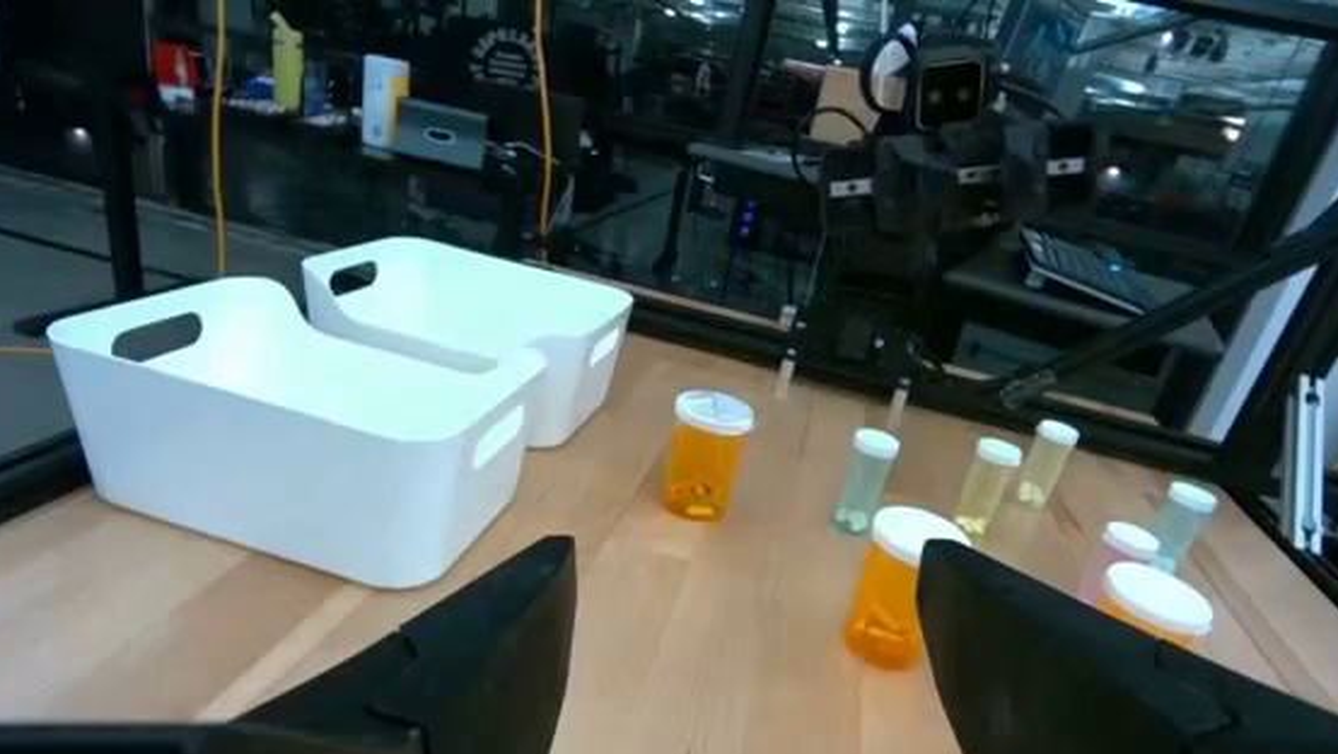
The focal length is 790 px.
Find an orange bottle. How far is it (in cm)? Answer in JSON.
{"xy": [882, 636], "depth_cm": 37.0}
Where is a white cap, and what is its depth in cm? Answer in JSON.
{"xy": [711, 412], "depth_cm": 44.7}
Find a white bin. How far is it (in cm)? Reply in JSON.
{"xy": [320, 448], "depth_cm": 32.5}
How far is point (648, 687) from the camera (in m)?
0.330
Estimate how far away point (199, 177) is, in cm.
311.0
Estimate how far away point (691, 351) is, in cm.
75.0
